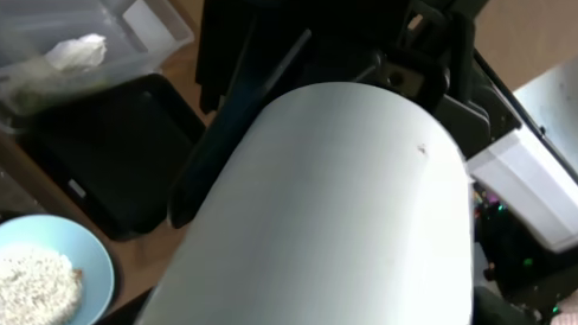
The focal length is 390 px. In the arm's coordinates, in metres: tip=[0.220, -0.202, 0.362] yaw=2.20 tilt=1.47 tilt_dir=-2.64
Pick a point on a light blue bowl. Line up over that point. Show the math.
Light blue bowl: pixel (49, 231)
Where the gripper would land: (317, 304)
Gap right in the image ≈ -0.023 m
Gap up in the image ≈ 0.215 m
Image right, in the arm's axes = (cos(yaw), sin(yaw)) = (cos(2.20), sin(2.20)) = (-0.589, 0.808)
Image up, in the arm's axes = (-sin(yaw), cos(yaw)) = (-0.808, -0.589)
Move = gap right × image right + gap up × image up = -0.023 × (-0.589, 0.808) + 0.215 × (-0.808, -0.589) = (-0.160, -0.145) m
Goal = tip + move = (0.220, -0.202) + (-0.160, -0.145) = (0.060, -0.347) m
Length of the move = √((-0.160)² + (-0.145)²) = 0.216 m
Lined up before the move (within 0.02 m)? 0.216 ≥ 0.02, so no
